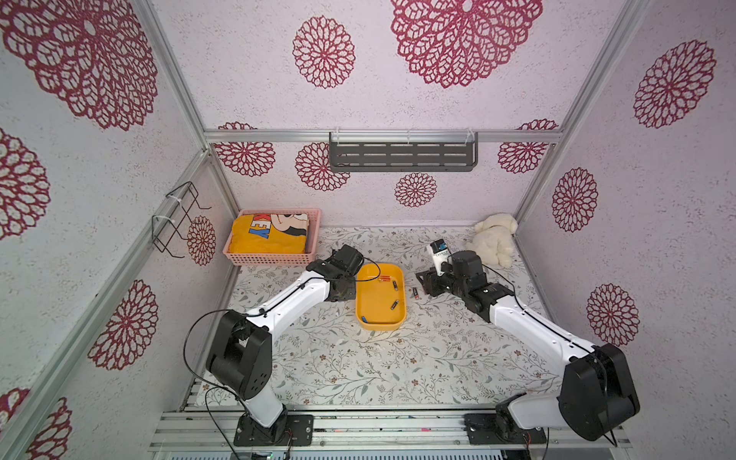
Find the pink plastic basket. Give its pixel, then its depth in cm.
(257, 236), 108.9 cm
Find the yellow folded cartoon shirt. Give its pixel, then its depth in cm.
(287, 233), 112.6 cm
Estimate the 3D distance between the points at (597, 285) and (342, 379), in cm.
80.6
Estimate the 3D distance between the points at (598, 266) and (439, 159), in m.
0.576
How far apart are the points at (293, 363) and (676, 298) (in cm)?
96.8
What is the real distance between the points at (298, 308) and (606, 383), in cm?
53.7
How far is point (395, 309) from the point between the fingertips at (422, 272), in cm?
19.8
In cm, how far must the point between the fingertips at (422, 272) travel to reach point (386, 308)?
21.0
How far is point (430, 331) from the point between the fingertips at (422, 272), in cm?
21.8
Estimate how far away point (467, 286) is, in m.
0.652
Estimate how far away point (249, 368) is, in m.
0.447
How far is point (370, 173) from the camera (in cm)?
109.0
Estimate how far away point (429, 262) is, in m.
1.128
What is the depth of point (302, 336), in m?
0.931
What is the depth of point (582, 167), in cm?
90.3
